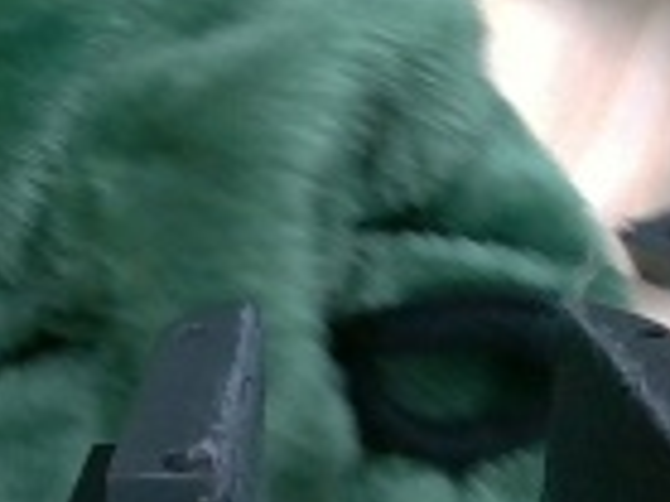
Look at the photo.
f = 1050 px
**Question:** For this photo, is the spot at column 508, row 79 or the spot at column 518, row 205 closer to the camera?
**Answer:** spot at column 518, row 205

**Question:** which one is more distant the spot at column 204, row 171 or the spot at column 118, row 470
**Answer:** spot at column 204, row 171

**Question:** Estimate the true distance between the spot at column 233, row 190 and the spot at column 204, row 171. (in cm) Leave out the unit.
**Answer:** 0.8

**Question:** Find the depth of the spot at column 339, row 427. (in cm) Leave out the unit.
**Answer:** 11.9

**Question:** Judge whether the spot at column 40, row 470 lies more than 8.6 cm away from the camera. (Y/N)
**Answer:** Y

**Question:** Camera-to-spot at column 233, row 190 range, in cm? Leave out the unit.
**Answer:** 12.5

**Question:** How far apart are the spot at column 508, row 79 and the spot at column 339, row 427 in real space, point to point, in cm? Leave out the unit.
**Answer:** 15.1

